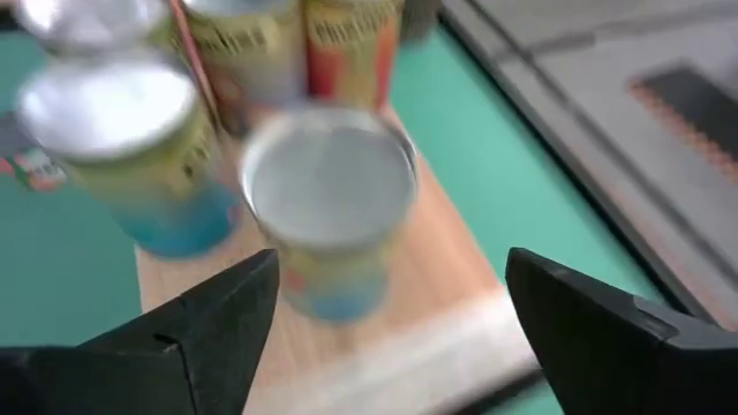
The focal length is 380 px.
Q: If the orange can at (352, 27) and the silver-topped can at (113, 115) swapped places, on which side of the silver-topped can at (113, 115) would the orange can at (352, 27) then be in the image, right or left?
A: Left.
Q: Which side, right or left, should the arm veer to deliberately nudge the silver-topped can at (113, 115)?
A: Left.
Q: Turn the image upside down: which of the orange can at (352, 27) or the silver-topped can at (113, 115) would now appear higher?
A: The silver-topped can.
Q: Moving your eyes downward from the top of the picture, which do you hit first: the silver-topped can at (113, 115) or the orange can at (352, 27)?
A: The orange can.
